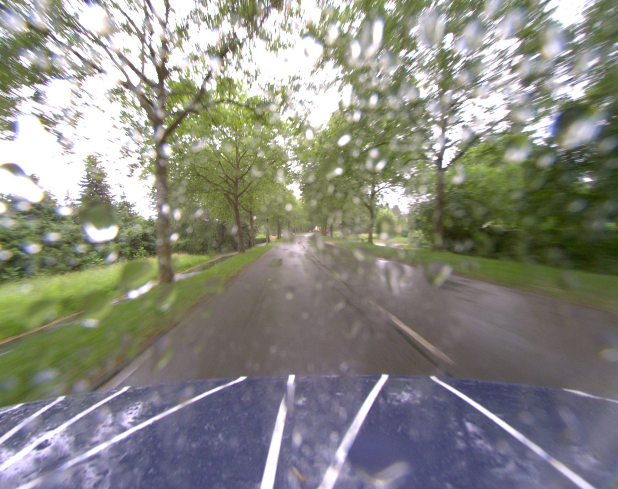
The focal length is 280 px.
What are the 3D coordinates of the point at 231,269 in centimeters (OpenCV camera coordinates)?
(-392, 124, 1359)

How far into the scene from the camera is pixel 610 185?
13.4 meters

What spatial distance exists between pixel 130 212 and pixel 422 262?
38.5 meters

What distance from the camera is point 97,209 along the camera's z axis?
116 ft

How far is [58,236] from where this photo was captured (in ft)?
73.3

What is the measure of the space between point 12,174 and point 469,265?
108ft

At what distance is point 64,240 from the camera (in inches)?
876

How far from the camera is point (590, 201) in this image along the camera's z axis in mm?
14613

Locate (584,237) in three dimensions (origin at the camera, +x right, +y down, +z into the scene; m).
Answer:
(12.89, -0.36, 13.82)

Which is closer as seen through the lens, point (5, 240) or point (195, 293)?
point (195, 293)

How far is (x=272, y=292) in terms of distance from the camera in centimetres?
810

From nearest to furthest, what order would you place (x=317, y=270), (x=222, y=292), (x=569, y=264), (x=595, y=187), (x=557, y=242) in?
(x=222, y=292) < (x=317, y=270) < (x=595, y=187) < (x=569, y=264) < (x=557, y=242)

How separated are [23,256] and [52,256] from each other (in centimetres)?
258

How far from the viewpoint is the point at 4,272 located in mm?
19143

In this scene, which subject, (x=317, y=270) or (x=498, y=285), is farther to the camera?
(x=317, y=270)

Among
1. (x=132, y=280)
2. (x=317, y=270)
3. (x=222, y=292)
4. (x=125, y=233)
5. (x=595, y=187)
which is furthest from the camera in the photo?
(x=125, y=233)

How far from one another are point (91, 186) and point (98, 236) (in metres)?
13.1

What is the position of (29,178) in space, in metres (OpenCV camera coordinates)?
(-24.48, -5.73, 22.44)

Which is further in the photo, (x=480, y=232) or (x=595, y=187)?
(x=480, y=232)

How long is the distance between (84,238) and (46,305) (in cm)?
1512

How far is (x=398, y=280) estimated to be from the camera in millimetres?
9251

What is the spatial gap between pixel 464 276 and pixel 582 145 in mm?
12253

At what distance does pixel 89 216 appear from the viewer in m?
34.5
